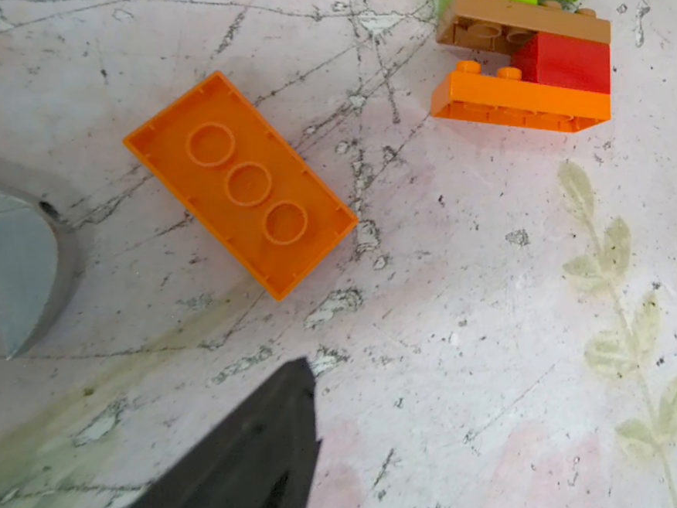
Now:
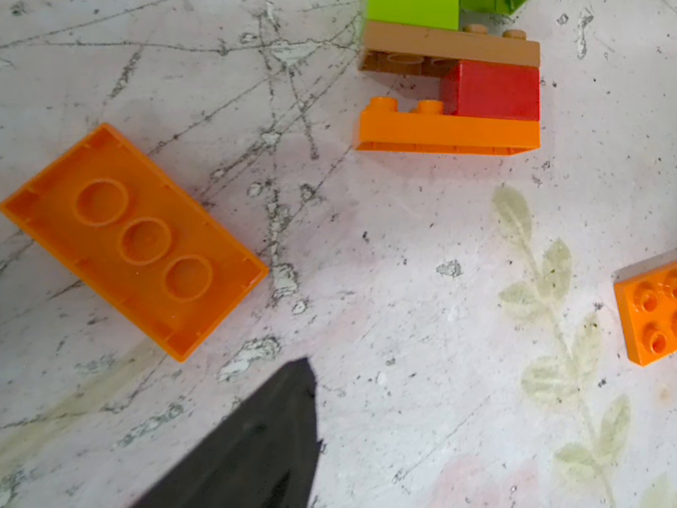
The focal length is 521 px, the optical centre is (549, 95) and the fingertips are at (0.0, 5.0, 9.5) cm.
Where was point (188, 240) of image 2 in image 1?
[287, 186]
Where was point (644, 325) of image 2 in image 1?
out of view
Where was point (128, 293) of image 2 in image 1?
[232, 232]
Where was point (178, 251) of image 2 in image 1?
[278, 196]
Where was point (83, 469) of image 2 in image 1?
[181, 402]
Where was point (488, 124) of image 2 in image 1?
[564, 93]
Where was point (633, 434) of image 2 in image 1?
out of view
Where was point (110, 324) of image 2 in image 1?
[209, 264]
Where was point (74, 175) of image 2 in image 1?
[188, 118]
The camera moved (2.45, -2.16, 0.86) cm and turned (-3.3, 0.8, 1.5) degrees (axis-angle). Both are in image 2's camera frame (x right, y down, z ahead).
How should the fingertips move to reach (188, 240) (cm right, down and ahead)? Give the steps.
In image 1: (287, 186)
Lens distortion: small
Corrected for the turn = (287, 186) rotated by (3.3, -0.8, -1.5) degrees = (282, 163)
Shift in x = 282 - 188 = 94 px
Pixels from centre = 282 - 549 = -267 px
Depth = (focal length · move right - pixels from centre · move ahead) / shift = (521 · 2.45 - (-267) · 0.86) / 94 = (1276.45 - (-229.62)) / 94 = 1506.07 / 94 = 16.0 cm
Right of the camera ≈ -11.0 cm
Down from the camera ≈ 4.2 cm
Offset = (right, down, depth) - fingertips = (-11.0, 4.2, 16.0) - (0.0, 5.0, 9.5) = (-11.0, -0.8, 6.5) cm
Between the fingers? no
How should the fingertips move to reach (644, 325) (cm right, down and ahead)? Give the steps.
In image 1: out of view, so can't triangulate
Depth by eye ≈ 22.3 cm
Right of the camera ≈ 4.1 cm
Down from the camera ≈ 9.2 cm
Offset = (right, down, depth) - fingertips = (4.1, 9.2, 22.3) - (0.0, 5.0, 9.5) = (4.1, 4.2, 12.8) cm
Between the fingers? no
